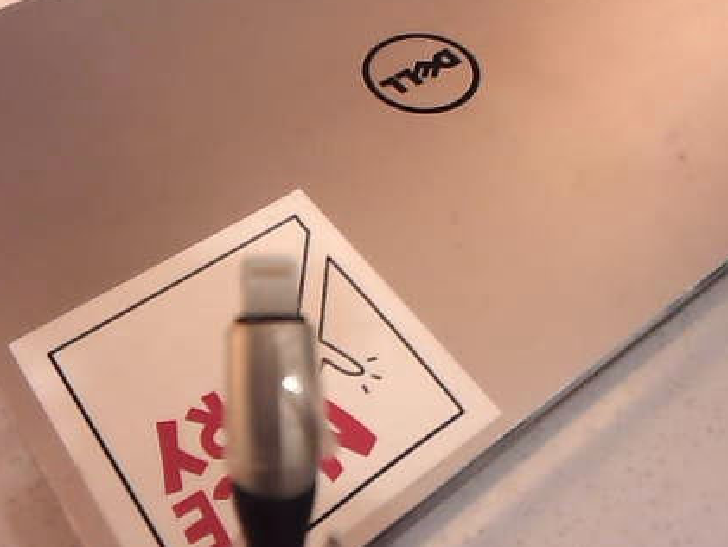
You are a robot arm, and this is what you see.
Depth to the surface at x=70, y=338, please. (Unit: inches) 8.0
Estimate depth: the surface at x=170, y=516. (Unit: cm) 18.0
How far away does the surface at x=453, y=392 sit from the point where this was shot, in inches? 7.9
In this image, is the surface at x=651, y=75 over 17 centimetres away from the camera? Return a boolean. True
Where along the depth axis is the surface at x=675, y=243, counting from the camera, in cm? 22.9
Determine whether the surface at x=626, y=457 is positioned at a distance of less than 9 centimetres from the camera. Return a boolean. False
